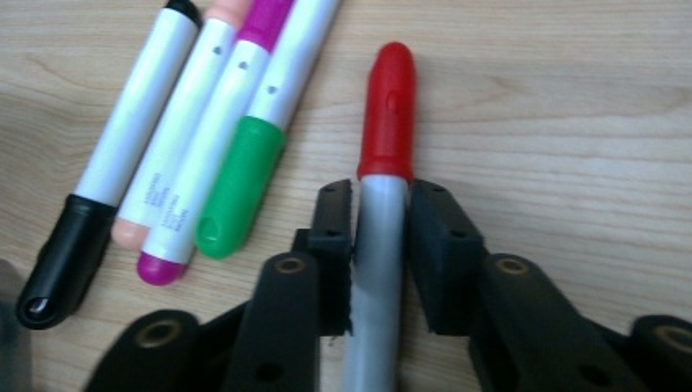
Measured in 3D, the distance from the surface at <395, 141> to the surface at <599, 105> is 7cm.
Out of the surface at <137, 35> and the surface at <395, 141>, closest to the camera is the surface at <395, 141>.
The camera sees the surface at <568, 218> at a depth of 10cm.
